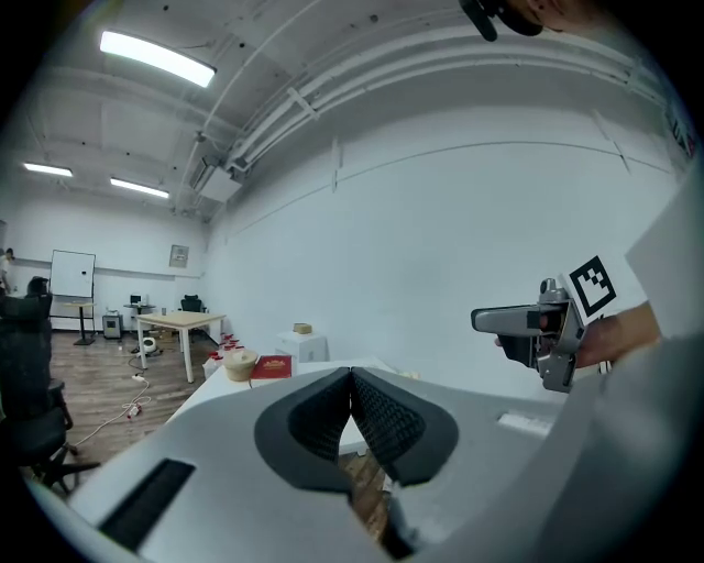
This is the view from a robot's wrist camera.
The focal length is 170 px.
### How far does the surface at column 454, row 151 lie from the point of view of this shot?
Close to 34.1 in.

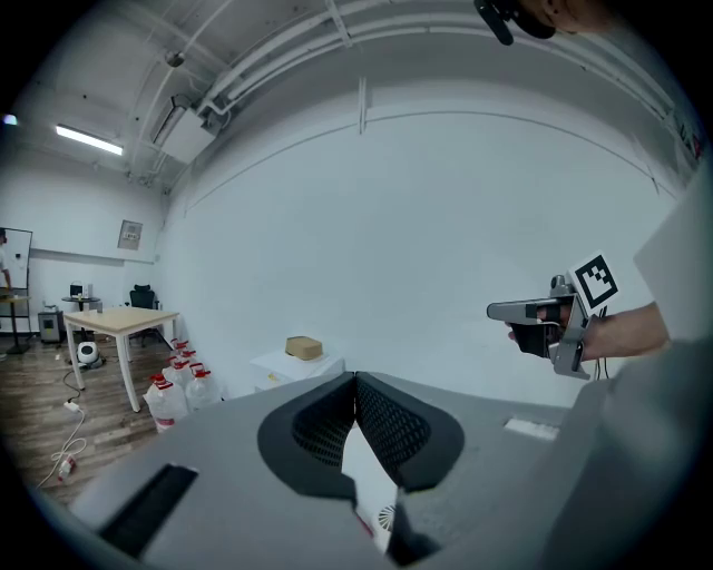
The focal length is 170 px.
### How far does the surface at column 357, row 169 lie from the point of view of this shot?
Close to 31.1 in.

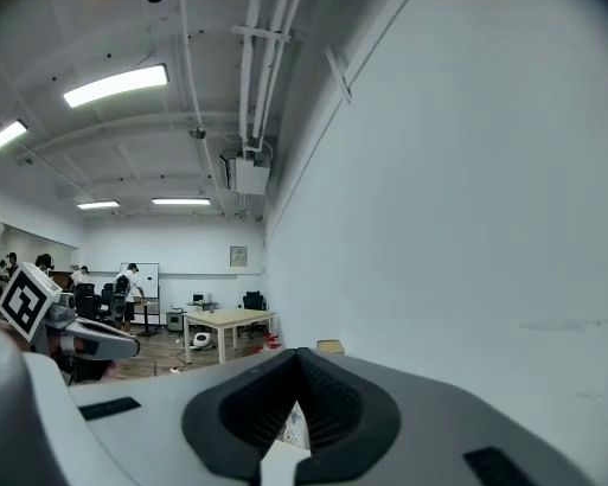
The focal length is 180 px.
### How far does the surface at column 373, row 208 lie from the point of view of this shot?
Close to 26.5 in.

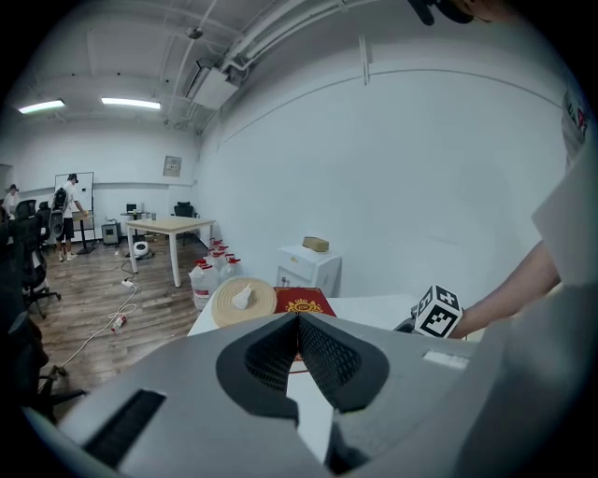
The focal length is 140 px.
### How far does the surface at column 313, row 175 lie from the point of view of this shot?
Close to 38.8 in.

